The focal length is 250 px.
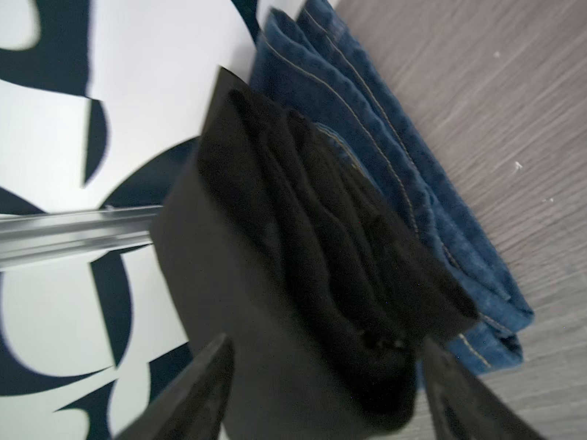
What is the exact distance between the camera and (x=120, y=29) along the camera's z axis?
6.79 inches

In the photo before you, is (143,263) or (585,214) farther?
(143,263)

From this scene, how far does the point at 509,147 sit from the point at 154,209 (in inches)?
14.53

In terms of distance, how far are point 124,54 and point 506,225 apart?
266mm

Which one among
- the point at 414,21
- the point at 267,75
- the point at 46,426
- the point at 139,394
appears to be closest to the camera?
the point at 414,21

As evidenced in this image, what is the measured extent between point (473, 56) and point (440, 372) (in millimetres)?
145

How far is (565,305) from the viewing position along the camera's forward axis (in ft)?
0.348

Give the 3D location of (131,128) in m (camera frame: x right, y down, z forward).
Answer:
(-0.143, -0.078, 0.238)

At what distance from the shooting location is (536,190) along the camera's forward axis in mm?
109

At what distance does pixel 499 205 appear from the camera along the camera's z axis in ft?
0.393

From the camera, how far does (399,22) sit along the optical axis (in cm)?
14.4

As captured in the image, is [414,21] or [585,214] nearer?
[585,214]

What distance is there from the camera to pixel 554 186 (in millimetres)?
104

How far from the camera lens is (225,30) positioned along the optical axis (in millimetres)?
198

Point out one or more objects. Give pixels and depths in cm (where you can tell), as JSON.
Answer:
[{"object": "black skirt", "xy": [306, 228]}, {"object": "denim skirt", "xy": [382, 134], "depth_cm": 14.1}]

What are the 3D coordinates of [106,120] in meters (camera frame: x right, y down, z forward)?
(-0.154, -0.078, 0.222)

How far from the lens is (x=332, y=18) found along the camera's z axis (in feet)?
0.517

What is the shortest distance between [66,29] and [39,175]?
0.133m
